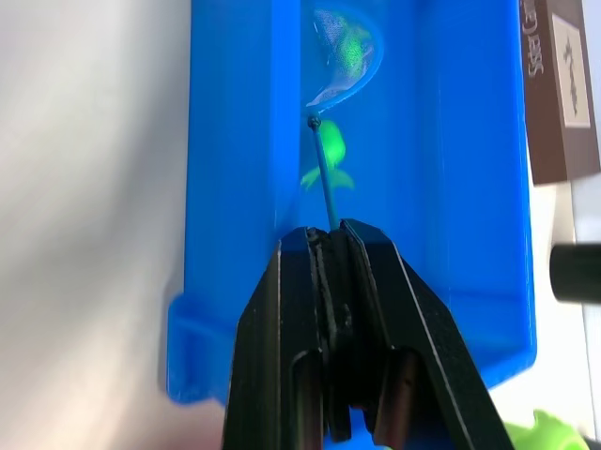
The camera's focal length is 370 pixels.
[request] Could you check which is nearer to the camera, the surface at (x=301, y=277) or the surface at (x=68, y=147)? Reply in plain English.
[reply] Out of the surface at (x=301, y=277) and the surface at (x=68, y=147), closest to the camera is the surface at (x=301, y=277).
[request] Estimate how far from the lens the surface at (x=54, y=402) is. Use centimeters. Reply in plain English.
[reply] The surface at (x=54, y=402) sits 12.2 cm from the camera.
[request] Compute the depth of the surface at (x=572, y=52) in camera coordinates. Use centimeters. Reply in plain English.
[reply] The estimated depth of the surface at (x=572, y=52) from the camera is 38.8 cm.
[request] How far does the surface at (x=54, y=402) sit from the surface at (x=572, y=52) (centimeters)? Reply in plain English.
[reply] The surface at (x=572, y=52) and the surface at (x=54, y=402) sit about 51.8 cm from each other.
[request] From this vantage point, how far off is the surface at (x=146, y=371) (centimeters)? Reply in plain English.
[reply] The camera depth at the surface at (x=146, y=371) is 14.0 cm.
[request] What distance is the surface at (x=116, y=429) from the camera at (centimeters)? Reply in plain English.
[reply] The surface at (x=116, y=429) appears at a camera distance of 13.3 cm.
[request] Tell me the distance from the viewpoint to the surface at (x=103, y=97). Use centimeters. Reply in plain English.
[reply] The distance between the lens and the surface at (x=103, y=97) is 13.7 cm.
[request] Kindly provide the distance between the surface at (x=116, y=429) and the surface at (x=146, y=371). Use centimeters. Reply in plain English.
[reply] Between the surface at (x=116, y=429) and the surface at (x=146, y=371), the distance is 2.1 cm.
